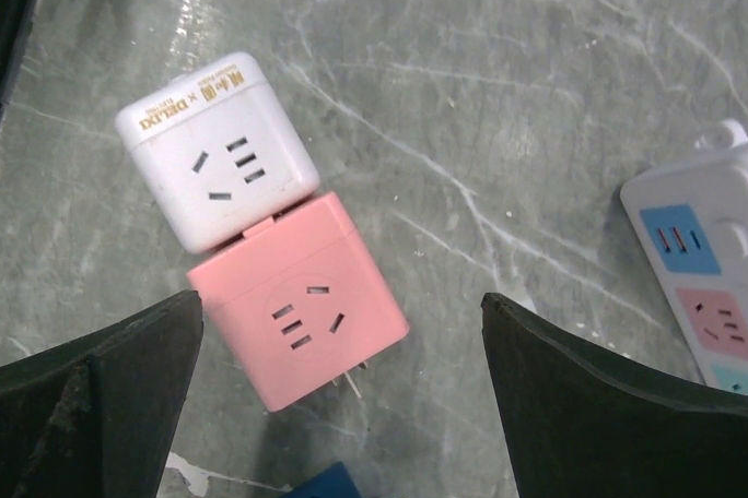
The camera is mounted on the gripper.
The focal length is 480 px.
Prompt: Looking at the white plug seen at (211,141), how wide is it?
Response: 5.5 centimeters

